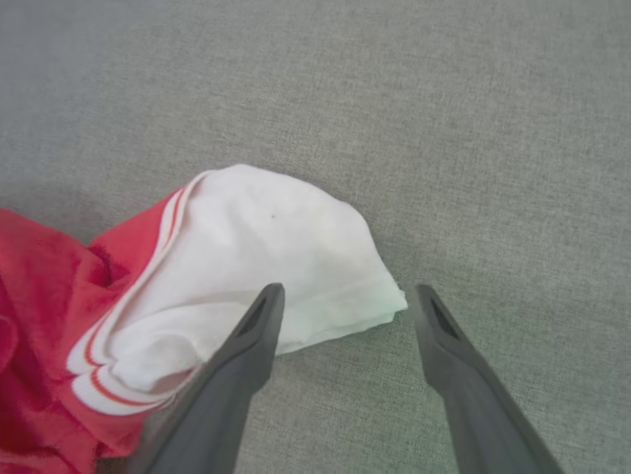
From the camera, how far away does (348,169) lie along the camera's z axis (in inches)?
6.58

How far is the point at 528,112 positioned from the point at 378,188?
0.09 meters

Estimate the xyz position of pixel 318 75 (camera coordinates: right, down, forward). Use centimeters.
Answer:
(0.2, -9.2, 18.6)

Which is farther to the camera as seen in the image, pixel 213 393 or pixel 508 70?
pixel 508 70

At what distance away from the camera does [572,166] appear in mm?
148

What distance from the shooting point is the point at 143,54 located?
21.7 centimetres

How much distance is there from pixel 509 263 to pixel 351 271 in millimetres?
76

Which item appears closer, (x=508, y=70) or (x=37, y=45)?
(x=508, y=70)

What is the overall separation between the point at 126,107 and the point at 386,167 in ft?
0.54

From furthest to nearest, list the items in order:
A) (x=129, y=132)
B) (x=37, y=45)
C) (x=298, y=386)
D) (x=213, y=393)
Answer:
(x=37, y=45)
(x=129, y=132)
(x=298, y=386)
(x=213, y=393)

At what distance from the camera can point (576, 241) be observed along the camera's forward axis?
0.14 metres

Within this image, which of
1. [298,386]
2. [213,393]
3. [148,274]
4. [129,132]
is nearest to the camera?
[213,393]

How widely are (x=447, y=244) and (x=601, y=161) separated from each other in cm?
8.8

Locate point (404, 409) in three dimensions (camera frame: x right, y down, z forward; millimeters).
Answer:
(39, 76, 141)

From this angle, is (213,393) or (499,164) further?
(499,164)

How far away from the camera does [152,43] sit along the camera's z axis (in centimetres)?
21.9

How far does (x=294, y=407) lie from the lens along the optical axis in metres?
0.15

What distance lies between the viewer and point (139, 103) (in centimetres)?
20.6

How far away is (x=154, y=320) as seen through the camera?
103mm

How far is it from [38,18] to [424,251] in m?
0.33

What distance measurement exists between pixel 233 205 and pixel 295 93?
0.305ft

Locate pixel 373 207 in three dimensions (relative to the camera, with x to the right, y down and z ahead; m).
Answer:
(0.029, -0.014, 0.160)

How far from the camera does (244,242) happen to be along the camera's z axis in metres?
0.12
